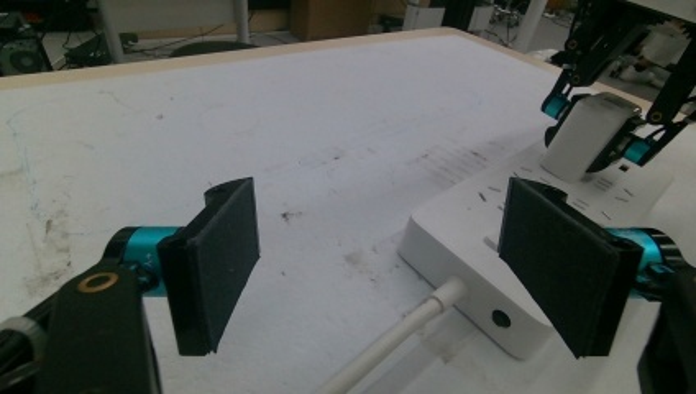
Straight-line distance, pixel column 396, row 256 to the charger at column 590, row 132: 15 cm.
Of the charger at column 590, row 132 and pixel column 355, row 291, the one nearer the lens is pixel column 355, row 291.
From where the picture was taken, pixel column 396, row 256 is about 21 cm away.
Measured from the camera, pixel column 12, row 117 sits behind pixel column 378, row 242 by 5 cm.
